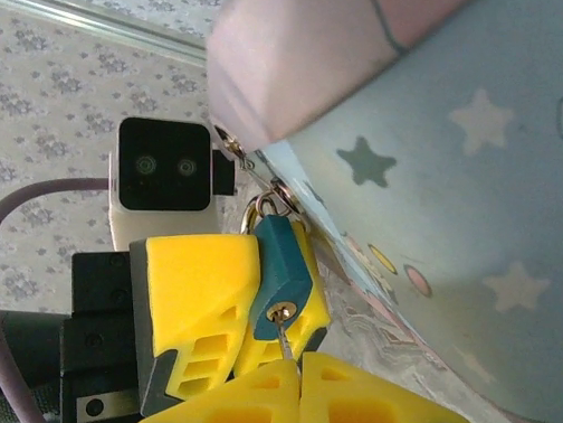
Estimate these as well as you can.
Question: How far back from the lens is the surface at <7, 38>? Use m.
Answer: 0.734 m.

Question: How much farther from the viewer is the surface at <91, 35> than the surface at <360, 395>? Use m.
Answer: 0.714 m.

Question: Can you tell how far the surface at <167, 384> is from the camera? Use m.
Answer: 0.131 m.

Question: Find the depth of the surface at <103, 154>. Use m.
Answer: 0.766 m.

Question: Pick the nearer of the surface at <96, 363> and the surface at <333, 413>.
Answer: The surface at <333, 413>.

